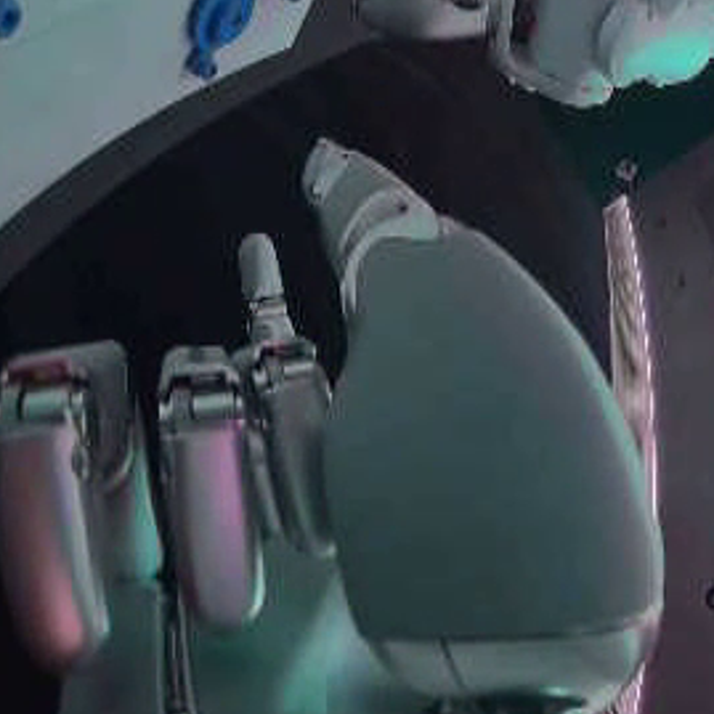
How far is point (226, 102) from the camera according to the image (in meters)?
0.362

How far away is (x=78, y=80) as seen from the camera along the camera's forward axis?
0.480ft

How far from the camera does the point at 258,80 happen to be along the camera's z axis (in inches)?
15.29

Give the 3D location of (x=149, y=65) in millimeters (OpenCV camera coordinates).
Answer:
(-148, -161, 192)

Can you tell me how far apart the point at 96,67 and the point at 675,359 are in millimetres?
1947

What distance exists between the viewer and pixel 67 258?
244 mm

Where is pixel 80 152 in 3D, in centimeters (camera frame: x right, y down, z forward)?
(-19.8, -11.2, 19.2)

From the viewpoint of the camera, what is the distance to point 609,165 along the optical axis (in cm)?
199.0

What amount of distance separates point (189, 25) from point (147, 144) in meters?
0.126

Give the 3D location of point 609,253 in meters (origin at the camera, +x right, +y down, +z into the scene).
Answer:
(1.649, -0.507, 1.951)

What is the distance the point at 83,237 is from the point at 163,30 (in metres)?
0.166

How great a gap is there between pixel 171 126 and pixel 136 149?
1.69 inches

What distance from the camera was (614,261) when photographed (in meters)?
1.884

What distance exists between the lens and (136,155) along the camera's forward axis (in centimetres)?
27.9

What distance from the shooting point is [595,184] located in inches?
82.19

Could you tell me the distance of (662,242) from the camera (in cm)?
158.5

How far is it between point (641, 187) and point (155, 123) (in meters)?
2.845
